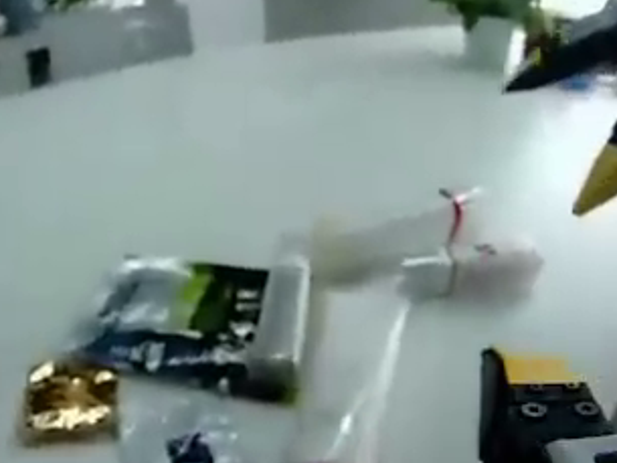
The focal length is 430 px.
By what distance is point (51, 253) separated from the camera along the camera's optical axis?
1.115ft

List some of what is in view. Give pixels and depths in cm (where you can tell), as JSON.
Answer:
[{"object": "small dark sachet", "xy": [181, 449], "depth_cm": 20.4}, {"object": "dark green sachet pack", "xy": [181, 306], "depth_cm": 29.5}, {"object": "gold sachet", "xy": [71, 395], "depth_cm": 22.1}, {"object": "red band", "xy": [458, 217]}, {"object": "white table", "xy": [140, 162], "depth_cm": 50.3}, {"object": "long white tube", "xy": [342, 415], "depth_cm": 20.1}]

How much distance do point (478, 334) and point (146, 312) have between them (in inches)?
9.24

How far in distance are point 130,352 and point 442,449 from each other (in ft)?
0.658

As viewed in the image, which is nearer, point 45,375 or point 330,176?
point 45,375

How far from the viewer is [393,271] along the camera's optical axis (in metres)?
0.340

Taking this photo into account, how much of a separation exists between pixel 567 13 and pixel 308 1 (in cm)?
236.6

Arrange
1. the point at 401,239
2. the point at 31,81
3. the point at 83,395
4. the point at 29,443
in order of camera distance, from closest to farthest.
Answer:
the point at 29,443 → the point at 83,395 → the point at 401,239 → the point at 31,81

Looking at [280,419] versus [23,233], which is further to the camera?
[23,233]

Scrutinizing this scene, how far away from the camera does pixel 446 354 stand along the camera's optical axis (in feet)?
0.882

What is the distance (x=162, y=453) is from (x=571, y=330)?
0.287 meters

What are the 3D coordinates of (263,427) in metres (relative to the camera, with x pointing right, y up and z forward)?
(-0.020, -0.111, 0.224)

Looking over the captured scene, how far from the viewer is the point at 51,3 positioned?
288.0 cm

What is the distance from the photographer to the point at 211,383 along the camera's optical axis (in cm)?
24.5

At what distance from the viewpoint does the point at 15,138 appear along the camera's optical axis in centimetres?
58.7

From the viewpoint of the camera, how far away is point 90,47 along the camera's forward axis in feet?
3.821

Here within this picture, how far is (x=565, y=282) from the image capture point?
321 mm

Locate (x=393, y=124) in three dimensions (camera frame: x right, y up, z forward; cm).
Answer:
(13.0, 15.5, 62.0)
